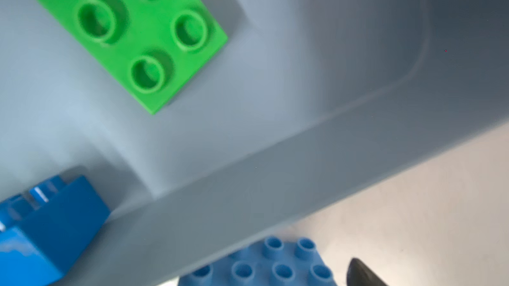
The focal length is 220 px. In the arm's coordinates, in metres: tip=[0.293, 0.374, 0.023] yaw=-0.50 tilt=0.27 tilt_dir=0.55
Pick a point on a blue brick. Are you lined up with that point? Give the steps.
Blue brick: at (3, 249)
Spot straight below the gripper: (242, 250)
Error right in the image ~ -0.071 m
Error up in the image ~ 0.031 m
Image right, in the arm's axes = (cos(yaw), sin(yaw)) = (cos(-0.50), sin(-0.50)) = (0.878, -0.479)
Image up, in the arm's axes = (-sin(yaw), cos(yaw)) = (0.479, 0.878)
Move = error right * image right + error up * image up = -0.071 * (0.878, -0.479) + 0.031 * (0.479, 0.878) = (-0.047, 0.061) m
Goal = tip + move = (0.293, 0.374) + (-0.047, 0.061) = (0.246, 0.435) m
Distance to move = sqrt((-0.047)**2 + 0.061**2) = 0.077 m
Lined up (within 0.02 m)? 0.077 >= 0.02, so no
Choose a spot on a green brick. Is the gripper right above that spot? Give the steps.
Green brick: at (142, 33)
Spot straight below the gripper: (242, 250)
Error right in the image ~ -0.035 m
Error up in the image ~ 0.088 m
Image right, in the arm's axes = (cos(yaw), sin(yaw)) = (cos(-0.50), sin(-0.50)) = (0.878, -0.479)
Image up, in the arm's axes = (-sin(yaw), cos(yaw)) = (0.479, 0.878)
Move = error right * image right + error up * image up = -0.035 * (0.878, -0.479) + 0.088 * (0.479, 0.878) = (0.011, 0.094) m
Goal = tip + move = (0.293, 0.374) + (0.011, 0.094) = (0.304, 0.468) m
Distance to move = sqrt(0.011**2 + 0.094**2) = 0.095 m
Lined up (within 0.02 m)? 0.095 >= 0.02, so no
